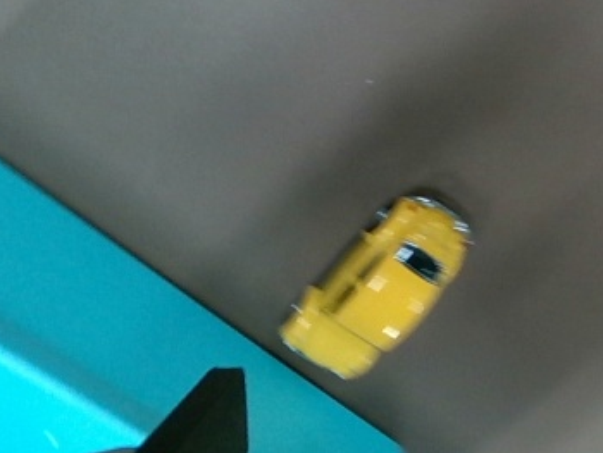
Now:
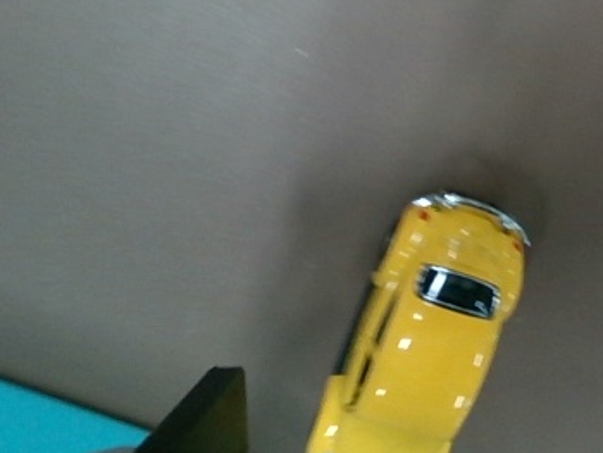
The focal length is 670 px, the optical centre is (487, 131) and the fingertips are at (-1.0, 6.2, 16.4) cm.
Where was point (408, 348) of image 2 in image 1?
[380, 289]
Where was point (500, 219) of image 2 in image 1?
[457, 223]
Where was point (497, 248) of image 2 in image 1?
[450, 241]
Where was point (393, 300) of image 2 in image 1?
[379, 257]
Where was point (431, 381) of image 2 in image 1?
[387, 312]
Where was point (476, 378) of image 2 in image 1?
[416, 320]
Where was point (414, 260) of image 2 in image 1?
[398, 235]
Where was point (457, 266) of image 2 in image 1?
[423, 245]
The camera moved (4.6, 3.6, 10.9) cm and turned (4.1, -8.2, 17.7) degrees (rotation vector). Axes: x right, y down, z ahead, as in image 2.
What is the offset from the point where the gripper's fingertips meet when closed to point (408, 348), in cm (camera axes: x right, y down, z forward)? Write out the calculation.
Match in image 1: (380, 289)
Lens distortion: small
Corrected for the turn = (380, 289) rotated by (-4.1, 8.2, -17.7) degrees = (535, 349)
Disparity in x = 535 - 408 = 127 px
Pixels from centre = 535 - 487 = 48 px
Depth = (focal length × move right - pixels from centre × move ahead) / disparity = (670 × 4.6 - 48 × 10.9) / 127 = (3082 - 523.2) / 127 = 2558.8 / 127 = 20.1 cm
Right of the camera = (x - centre x) × depth / focal length = (408 - 487) × 20.1 / 670 = -2.4 cm
Down from the camera = (y - centre y) × depth / focal length = (348 - 131) × 20.1 / 670 = 6.5 cm
From the fingertips = (right, down, depth) - fingertips = (-2.4, 6.5, 20.1) - (-1.0, 6.2, 16.4) = (-1.4, 0.3, 3.7) cm
Between the fingers? no
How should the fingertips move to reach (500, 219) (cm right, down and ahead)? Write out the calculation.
Match in image 1: (457, 223)
Lens distortion: small
Corrected for the turn = (457, 223) rotated by (-4.1, 8.2, -17.7) degrees = (589, 263)
Disparity in x = 589 - 500 = 89 px
Pixels from centre = 589 - 487 = 102 px
Depth = (focal length × move right - pixels from centre × move ahead) / disparity = (670 × 4.6 - 102 × 10.9) / 89 = (3082 - 1111.8) / 89 = 1970.2 / 89 = 22.1 cm
Right of the camera = (x - centre x) × depth / focal length = (500 - 487) × 22.1 / 670 = 0.4 cm
Down from the camera = (y - centre y) × depth / focal length = (219 - 131) × 22.1 / 670 = 2.9 cm
From the fingertips = (right, down, depth) - fingertips = (0.4, 2.9, 22.1) - (-1.0, 6.2, 16.4) = (1.4, -3.3, 5.7) cm
Between the fingers? no
